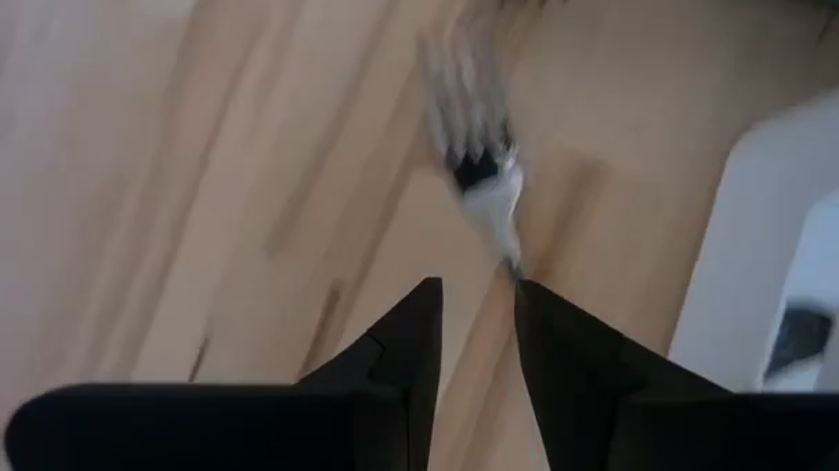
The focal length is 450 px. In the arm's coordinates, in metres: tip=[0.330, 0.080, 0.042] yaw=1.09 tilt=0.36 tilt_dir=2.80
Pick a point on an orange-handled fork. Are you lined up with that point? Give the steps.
Orange-handled fork: at (476, 167)
Going straight down, the gripper lands at: (481, 280)
Error right in the image: about -0.001 m
Error up in the image: about 0.041 m
Image right, in the arm's axes = (cos(yaw), sin(yaw)) = (cos(1.09), sin(1.09)) = (0.462, 0.887)
Image up, in the arm's axes = (-sin(yaw), cos(yaw)) = (-0.887, 0.462)
Move = error right * image right + error up * image up = -0.001 * (0.462, 0.887) + 0.041 * (-0.887, 0.462) = (-0.037, 0.018) m
New position = tip + move = (0.330, 0.080) + (-0.037, 0.018) = (0.293, 0.098) m
Length of the move = sqrt((-0.037)^2 + 0.018^2) = 0.041 m
Lined up (within 0.02 m)? 0.041 >= 0.02, so no
